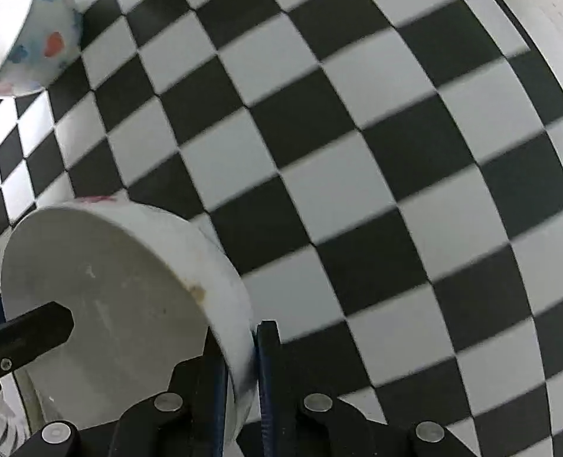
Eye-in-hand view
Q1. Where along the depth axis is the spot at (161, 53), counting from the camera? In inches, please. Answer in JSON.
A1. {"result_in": 7.4}

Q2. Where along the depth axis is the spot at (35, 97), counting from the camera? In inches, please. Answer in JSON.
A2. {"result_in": 8.9}

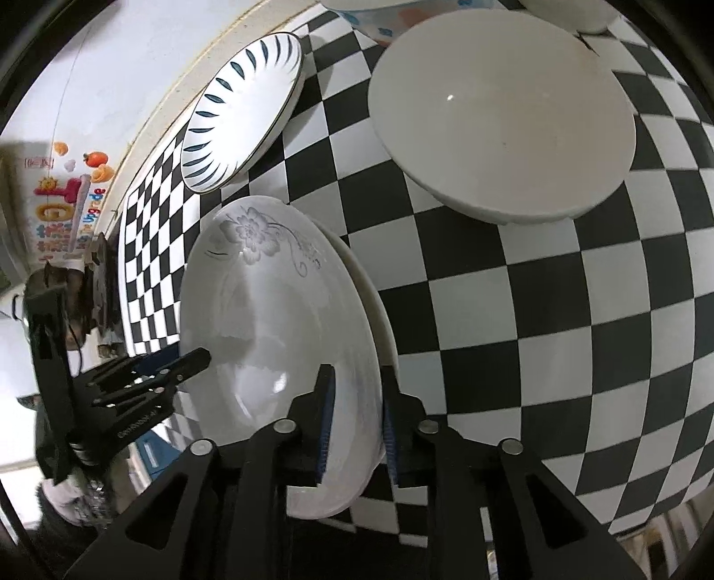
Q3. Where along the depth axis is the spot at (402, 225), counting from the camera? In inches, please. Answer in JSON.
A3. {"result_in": 6.0}

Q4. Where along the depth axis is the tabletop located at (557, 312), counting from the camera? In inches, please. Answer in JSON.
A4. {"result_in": 4.5}

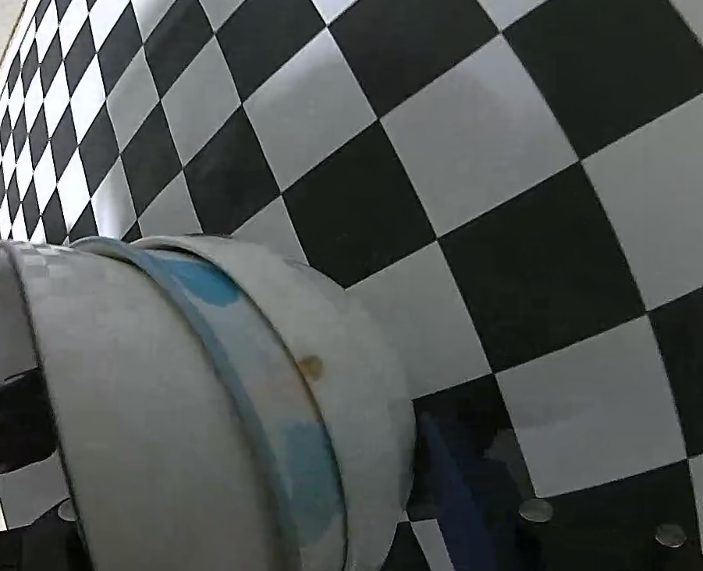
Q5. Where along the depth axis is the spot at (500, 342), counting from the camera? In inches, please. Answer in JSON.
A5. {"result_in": 4.3}

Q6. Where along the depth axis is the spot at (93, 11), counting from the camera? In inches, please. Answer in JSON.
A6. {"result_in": 8.4}

